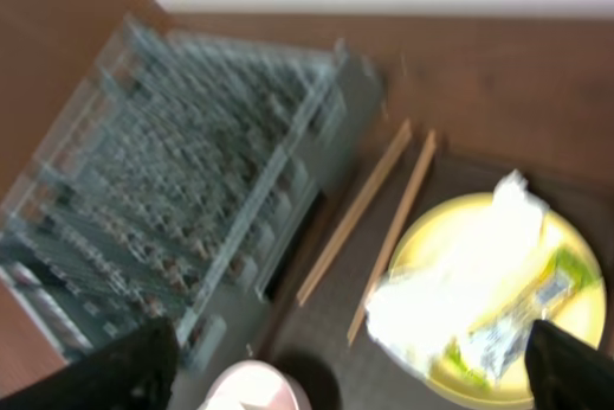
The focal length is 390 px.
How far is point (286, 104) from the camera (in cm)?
55.1
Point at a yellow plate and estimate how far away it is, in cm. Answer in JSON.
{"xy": [438, 229], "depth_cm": 39.5}
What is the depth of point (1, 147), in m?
0.738
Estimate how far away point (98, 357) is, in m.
0.071
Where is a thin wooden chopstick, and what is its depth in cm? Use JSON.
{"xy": [430, 146], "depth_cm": 42.6}
